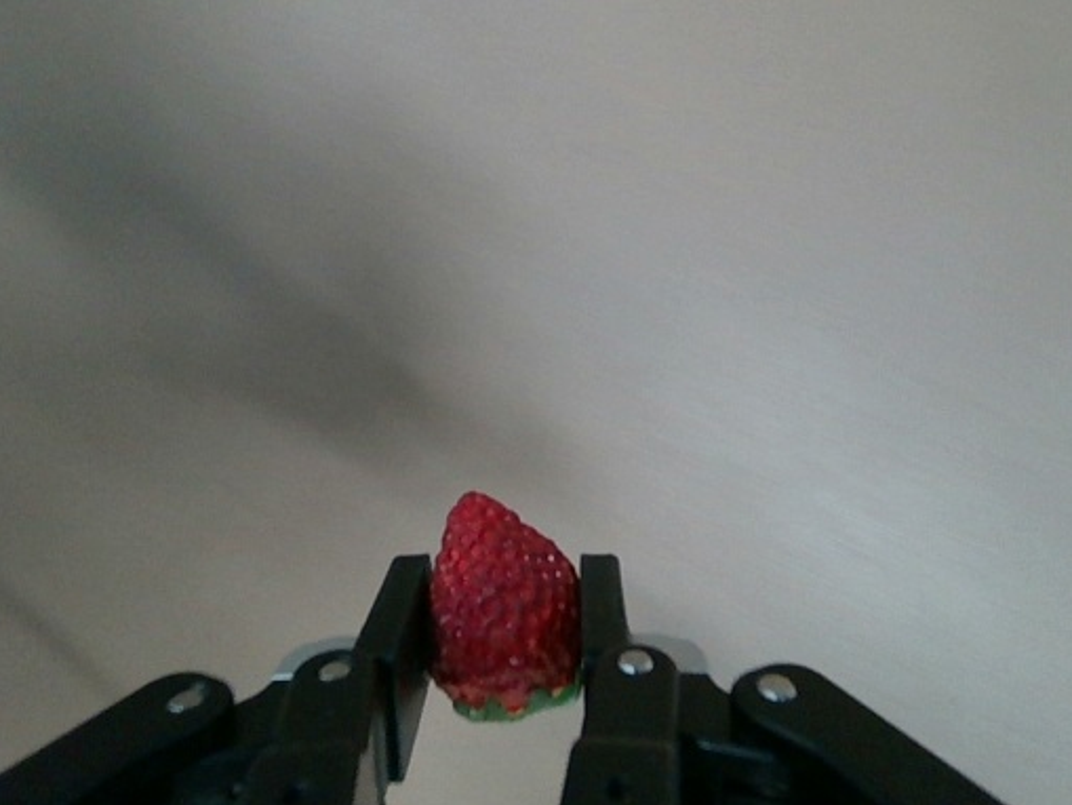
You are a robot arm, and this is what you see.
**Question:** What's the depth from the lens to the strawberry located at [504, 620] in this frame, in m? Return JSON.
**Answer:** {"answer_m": 0.131}

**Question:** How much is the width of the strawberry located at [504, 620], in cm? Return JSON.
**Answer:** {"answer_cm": 2.6}

